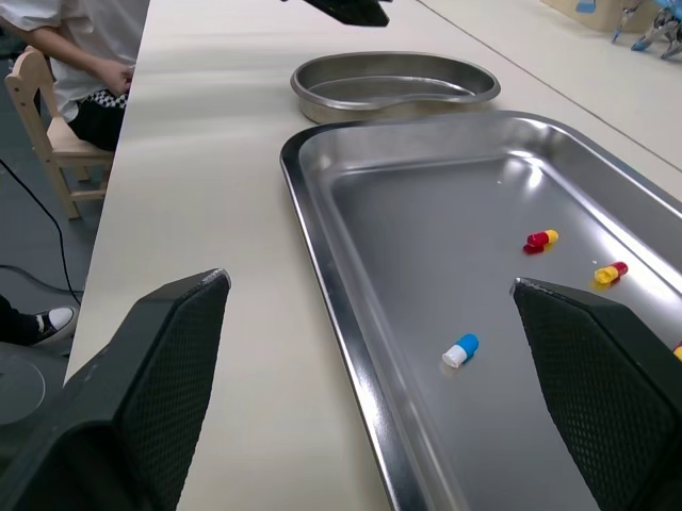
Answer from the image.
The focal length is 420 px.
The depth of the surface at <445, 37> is 20.3 inches.
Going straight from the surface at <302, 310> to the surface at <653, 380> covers 5.8 inches.
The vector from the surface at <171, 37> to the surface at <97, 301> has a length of 15.6 inches.
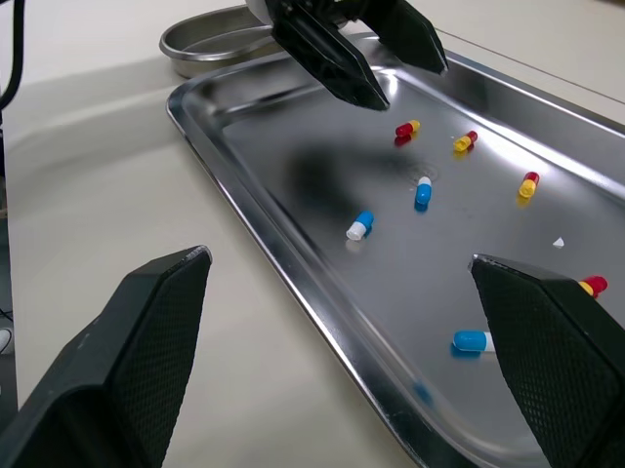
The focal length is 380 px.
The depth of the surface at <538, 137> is 9.4 inches.
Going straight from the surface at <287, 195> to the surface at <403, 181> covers 2.7 inches.
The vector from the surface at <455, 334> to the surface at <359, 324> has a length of 1.5 inches.
